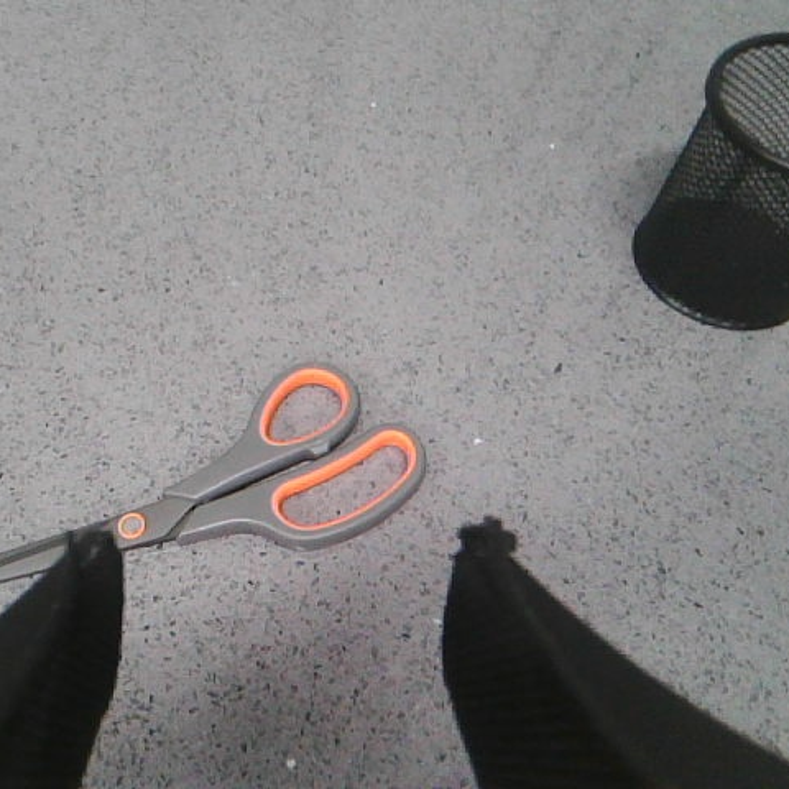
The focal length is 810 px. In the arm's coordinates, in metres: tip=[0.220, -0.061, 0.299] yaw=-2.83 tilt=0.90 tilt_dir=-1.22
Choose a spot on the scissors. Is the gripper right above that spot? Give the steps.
Scissors: pixel (234, 497)
Going straight down, the gripper lands at: (288, 747)
Gap right in the picture ≈ -0.023 m
Gap up in the picture ≈ 0.087 m
Picture right, in the arm's axes = (cos(yaw), sin(yaw)) = (cos(-2.83), sin(-2.83)) = (-0.952, -0.307)
Picture up, in the arm's axes = (-sin(yaw), cos(yaw)) = (0.307, -0.952)
Move = gap right × picture right + gap up × picture up = -0.023 × (-0.952, -0.307) + 0.087 × (0.307, -0.952) = (0.049, -0.076) m
Target = tip + move = (0.220, -0.061) + (0.049, -0.076) = (0.269, -0.137) m
Distance to move = √(0.049² + (-0.076)²) = 0.090 m
Lined up (within 0.02 m)? 0.090 ≥ 0.02, so no
